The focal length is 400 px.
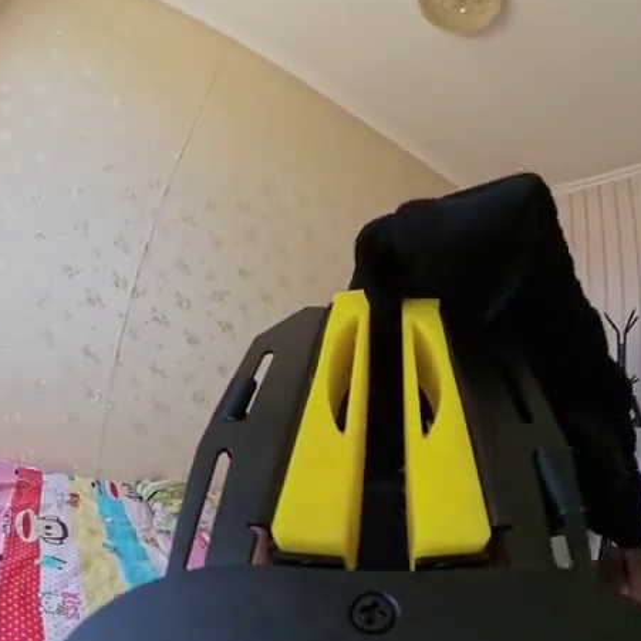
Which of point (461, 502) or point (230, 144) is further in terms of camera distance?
point (230, 144)

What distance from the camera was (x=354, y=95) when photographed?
2.39 metres

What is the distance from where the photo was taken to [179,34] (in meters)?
1.93

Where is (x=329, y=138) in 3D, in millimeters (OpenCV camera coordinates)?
(27, -1150, 2407)

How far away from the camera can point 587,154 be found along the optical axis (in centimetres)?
219.2

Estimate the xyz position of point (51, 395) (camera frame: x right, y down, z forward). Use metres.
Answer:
(-1.198, 0.332, 1.579)

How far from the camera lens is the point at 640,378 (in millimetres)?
1855

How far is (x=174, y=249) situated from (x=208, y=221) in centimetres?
23.1

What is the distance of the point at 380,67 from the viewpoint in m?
2.10

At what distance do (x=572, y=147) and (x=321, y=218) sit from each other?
5.786ft

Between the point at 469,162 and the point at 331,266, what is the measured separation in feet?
4.49

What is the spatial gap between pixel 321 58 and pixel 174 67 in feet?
2.88

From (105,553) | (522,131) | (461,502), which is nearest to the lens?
(461,502)

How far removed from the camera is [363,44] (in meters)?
1.98

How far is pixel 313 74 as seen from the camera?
7.512 ft

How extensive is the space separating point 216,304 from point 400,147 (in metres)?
1.74

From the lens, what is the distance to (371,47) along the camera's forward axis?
198.1 cm

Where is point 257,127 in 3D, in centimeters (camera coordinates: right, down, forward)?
(-39.0, -110.0, 216.8)

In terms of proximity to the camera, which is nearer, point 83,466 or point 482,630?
point 482,630

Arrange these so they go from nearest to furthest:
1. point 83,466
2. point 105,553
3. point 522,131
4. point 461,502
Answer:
point 461,502 → point 105,553 → point 83,466 → point 522,131

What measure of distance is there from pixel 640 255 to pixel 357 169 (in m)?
1.95

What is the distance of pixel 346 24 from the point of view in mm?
1866

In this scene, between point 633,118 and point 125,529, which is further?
point 633,118
